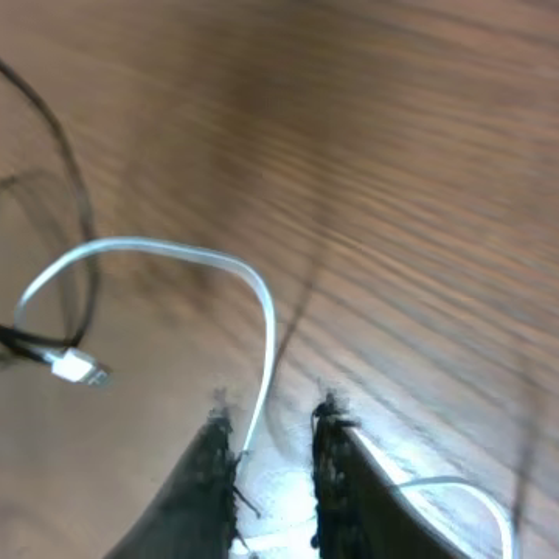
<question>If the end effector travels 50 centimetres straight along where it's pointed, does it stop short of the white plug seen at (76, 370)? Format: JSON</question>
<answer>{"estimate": false}</answer>
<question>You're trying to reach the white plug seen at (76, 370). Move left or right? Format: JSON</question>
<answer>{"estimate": "left"}</answer>
